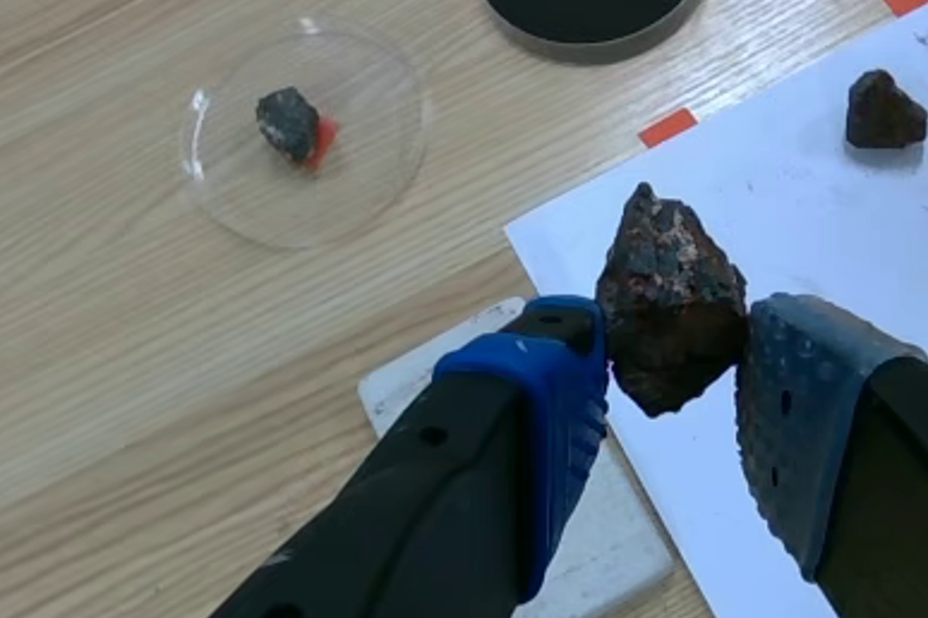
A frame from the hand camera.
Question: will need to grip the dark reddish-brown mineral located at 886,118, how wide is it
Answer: 25 millimeters

